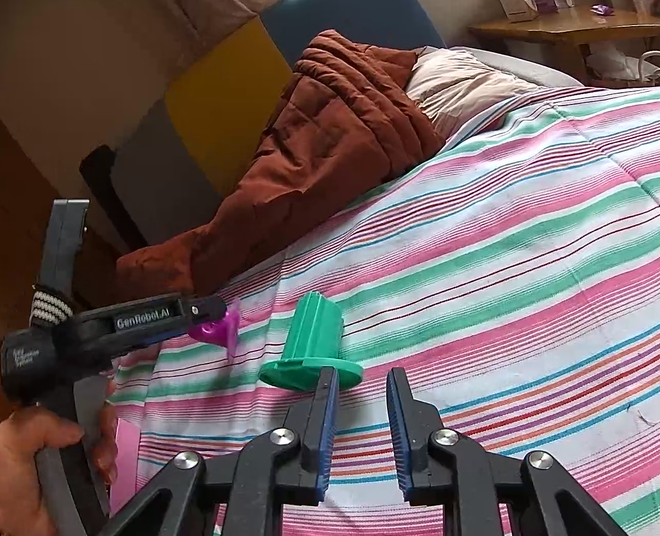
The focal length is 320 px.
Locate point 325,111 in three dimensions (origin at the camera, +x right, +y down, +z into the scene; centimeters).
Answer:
(-0.9, -19.0, 34.9)

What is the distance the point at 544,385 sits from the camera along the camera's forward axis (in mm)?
121

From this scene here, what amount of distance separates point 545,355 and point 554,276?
5.2 centimetres

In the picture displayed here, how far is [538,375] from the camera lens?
0.126 metres

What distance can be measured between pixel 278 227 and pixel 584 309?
28.1cm

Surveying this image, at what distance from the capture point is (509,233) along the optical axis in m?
0.192

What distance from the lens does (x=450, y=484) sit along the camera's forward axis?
0.056 m

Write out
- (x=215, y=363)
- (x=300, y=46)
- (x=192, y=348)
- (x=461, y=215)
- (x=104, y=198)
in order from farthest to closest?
1. (x=104, y=198)
2. (x=300, y=46)
3. (x=192, y=348)
4. (x=215, y=363)
5. (x=461, y=215)

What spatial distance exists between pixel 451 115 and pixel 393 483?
0.386 metres

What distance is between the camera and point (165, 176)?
0.875 metres

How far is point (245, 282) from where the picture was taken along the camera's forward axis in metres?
0.342

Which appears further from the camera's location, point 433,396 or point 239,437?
point 239,437

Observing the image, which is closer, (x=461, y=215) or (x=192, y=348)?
(x=461, y=215)

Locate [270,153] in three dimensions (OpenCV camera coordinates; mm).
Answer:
(-80, -151, 395)

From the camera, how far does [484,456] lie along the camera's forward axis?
0.191ft

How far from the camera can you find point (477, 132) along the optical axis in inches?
12.04

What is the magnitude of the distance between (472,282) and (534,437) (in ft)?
0.344
